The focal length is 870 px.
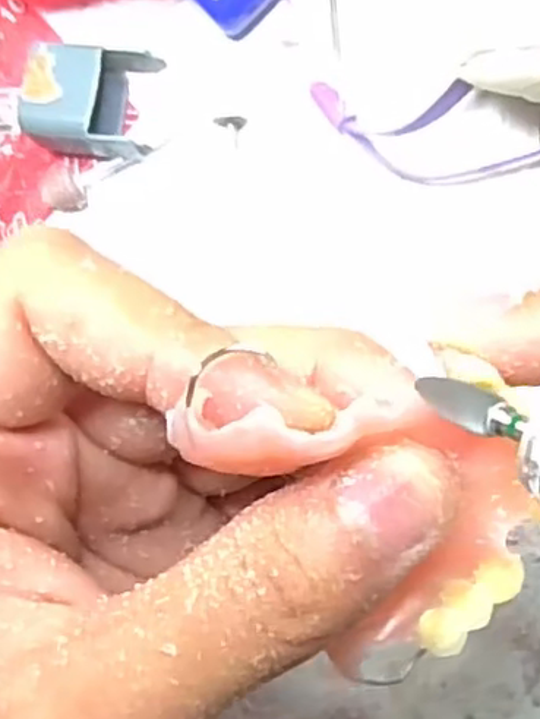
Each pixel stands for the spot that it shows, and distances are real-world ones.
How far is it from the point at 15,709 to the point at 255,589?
0.102 ft

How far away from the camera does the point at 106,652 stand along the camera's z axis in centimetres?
10.7

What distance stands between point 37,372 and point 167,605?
0.04m

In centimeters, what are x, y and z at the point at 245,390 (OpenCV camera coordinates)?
(-0.3, 0.4, 11.4)

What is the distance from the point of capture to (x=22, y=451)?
12.6cm

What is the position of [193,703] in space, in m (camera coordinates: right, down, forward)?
(-0.009, 0.043, 0.108)

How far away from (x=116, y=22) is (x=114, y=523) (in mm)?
139

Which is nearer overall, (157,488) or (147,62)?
(157,488)

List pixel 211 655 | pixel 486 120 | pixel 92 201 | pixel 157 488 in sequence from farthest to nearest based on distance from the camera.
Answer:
pixel 92 201
pixel 486 120
pixel 157 488
pixel 211 655

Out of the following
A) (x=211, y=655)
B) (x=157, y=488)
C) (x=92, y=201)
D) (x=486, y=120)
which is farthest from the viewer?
(x=92, y=201)

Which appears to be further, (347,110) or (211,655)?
(347,110)

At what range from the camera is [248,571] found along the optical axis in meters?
0.11

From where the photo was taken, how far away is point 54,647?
10.8 cm

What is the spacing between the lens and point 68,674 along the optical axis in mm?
105

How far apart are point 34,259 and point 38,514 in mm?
38

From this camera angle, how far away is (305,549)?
11.5 centimetres

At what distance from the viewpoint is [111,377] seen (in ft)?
0.39

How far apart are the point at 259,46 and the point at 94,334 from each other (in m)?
0.13

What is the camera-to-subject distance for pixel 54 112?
0.21m

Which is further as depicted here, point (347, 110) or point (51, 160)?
point (51, 160)

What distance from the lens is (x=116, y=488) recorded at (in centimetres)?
14.1

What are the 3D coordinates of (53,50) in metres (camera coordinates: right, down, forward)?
(-0.049, -0.070, 0.217)

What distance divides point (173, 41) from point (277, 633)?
0.16m
